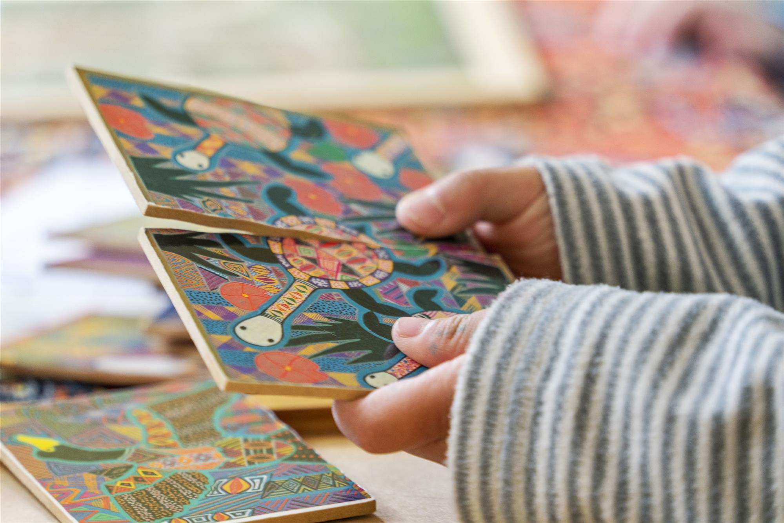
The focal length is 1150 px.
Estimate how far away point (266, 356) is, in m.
0.320
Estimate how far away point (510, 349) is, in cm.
32.1
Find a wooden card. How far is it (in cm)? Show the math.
Location: (312, 305)
Opposite edges: (174, 302), (503, 287)
Size in the image = sqrt((503 - 174)^2 + (302 - 287)^2) = 329 px
Physical size ≈ 10.0 cm
Distance = focal length * physical size / size in the image = 1150 * 10.0 / 329 = 35.0 cm
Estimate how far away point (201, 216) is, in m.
0.364
